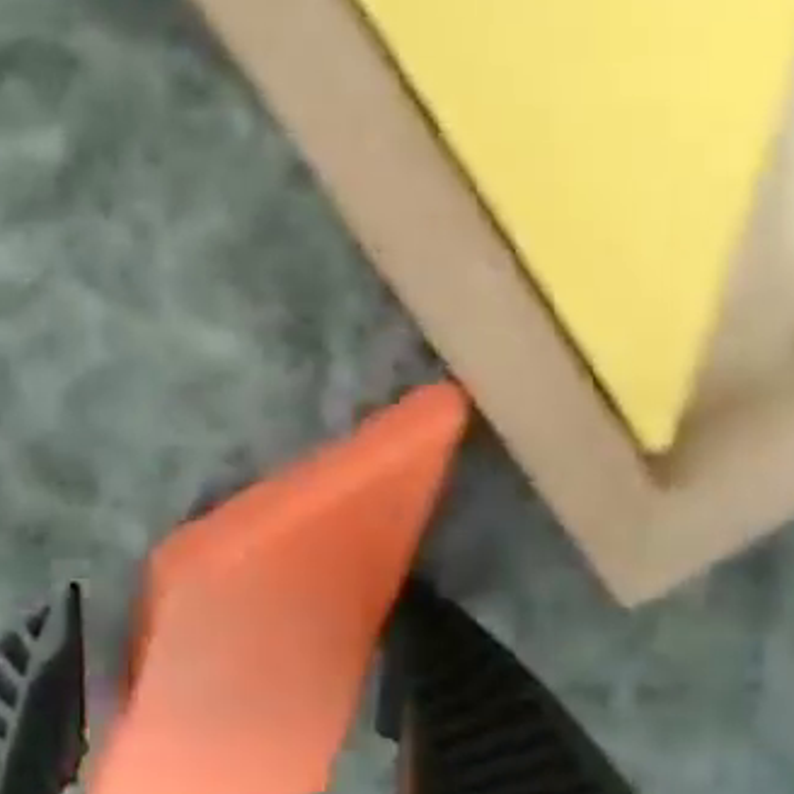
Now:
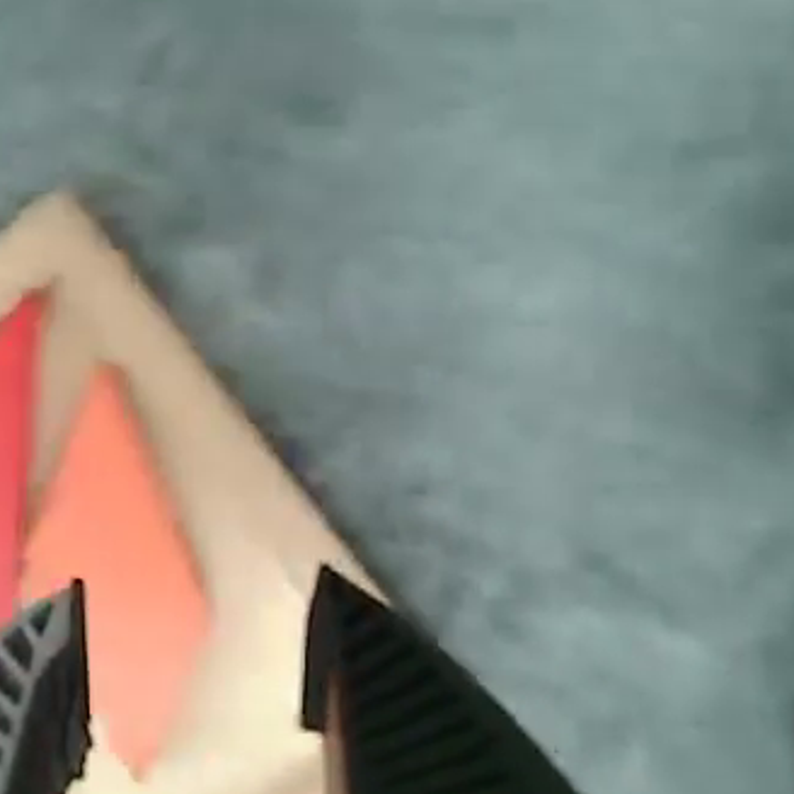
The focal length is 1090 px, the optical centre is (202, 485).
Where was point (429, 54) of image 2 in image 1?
out of view
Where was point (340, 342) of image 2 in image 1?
out of view
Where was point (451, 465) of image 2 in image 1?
out of view
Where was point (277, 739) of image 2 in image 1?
out of view
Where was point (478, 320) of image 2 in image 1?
out of view
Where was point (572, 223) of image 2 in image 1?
out of view
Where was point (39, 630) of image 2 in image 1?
on the gripper
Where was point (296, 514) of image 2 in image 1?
out of view
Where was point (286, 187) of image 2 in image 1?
out of view
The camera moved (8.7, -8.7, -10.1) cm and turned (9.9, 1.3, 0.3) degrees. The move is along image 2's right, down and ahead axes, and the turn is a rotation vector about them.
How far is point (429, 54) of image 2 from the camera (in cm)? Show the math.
Match in image 1: out of view, so can't triangulate
Depth by eye: about 18.1 cm
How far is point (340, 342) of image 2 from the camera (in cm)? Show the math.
Match in image 1: out of view, so can't triangulate
Depth by eye: about 19.3 cm
